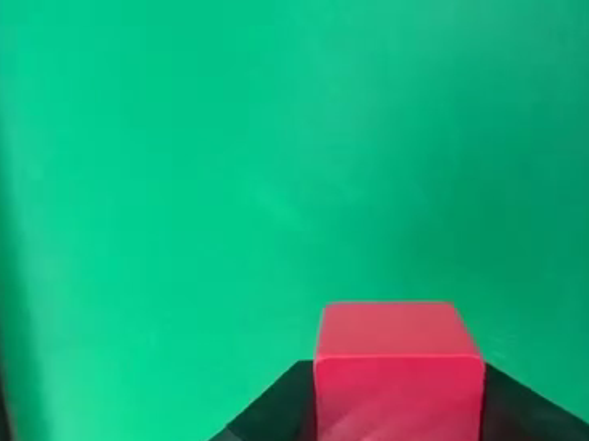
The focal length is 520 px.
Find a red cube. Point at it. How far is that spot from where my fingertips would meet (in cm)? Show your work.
Where the fingertips would meet: pixel (404, 384), depth ≈ 11.0 cm
Red cube: pixel (398, 400), depth ≈ 8.8 cm
Ahead = object depth − fingertip depth = 8.8 − 11.0 = -2.2 cm
Right of the fingertips ≈ -0.3 cm
Down from the fingertips ≈ -0.1 cm
Distance = √(ahead² + right² + down²) = √((-2.2)² + (-0.3)² + (-0.1)²) = 2.2 cm
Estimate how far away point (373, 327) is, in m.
0.100
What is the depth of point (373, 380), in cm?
8.7
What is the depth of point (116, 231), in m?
0.170
